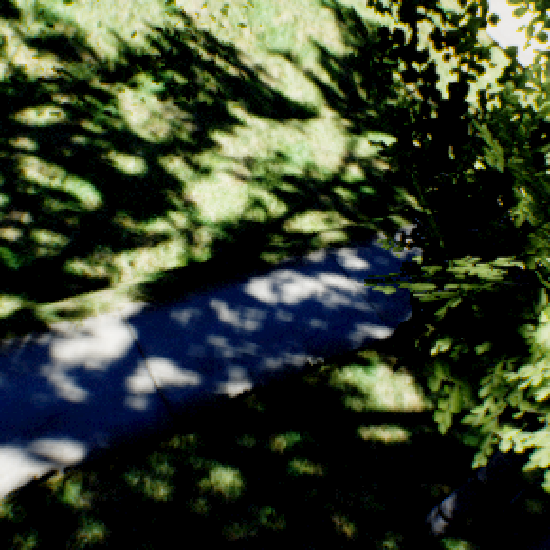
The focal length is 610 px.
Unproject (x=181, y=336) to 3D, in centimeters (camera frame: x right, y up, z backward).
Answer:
(-78, -50, -506)

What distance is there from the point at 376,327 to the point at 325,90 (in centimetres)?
406

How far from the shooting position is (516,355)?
246 centimetres

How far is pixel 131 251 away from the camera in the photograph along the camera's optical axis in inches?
223

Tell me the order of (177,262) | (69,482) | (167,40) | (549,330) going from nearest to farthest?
(549,330) < (69,482) < (177,262) < (167,40)

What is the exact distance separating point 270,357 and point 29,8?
203 inches

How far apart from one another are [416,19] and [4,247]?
4420mm

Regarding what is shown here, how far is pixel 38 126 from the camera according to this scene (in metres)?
6.38

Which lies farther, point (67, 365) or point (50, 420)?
point (67, 365)

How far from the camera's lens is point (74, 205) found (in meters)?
5.88

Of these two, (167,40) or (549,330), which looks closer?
(549,330)

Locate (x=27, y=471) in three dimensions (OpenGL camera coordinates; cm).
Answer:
(-163, -128, -405)

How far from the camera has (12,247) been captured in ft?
17.6

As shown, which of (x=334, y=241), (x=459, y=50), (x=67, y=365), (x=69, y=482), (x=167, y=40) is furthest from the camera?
(x=167, y=40)

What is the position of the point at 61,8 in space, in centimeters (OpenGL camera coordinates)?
(-257, 323, -726)

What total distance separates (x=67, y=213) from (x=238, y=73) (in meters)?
3.27

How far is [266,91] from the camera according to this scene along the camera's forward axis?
788 cm

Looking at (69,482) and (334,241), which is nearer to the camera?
(69,482)

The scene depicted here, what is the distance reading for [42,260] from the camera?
534 cm

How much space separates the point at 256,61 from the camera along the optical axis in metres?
8.08

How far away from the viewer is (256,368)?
5.04 m

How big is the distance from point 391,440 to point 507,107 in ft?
10.7

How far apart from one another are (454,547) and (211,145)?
478cm
